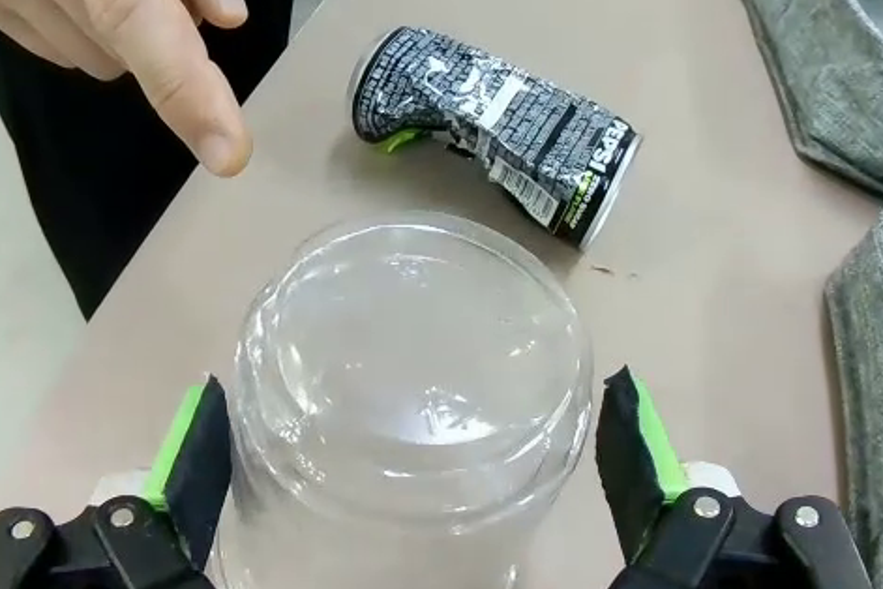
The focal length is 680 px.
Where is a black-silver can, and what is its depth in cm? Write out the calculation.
Pixel: (546, 141)
Edge pixels: (360, 62), (617, 189)
Apparent span = sqrt((617 - 360)**2 + (189 - 62)**2) = 287 px
Actual span ~ 10.9 cm
Distance = focal length * actual span / apparent span = 680 * 10.9 / 287 = 25.8 cm
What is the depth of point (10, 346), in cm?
113.4
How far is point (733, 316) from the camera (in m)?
0.250
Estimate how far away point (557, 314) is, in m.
0.156
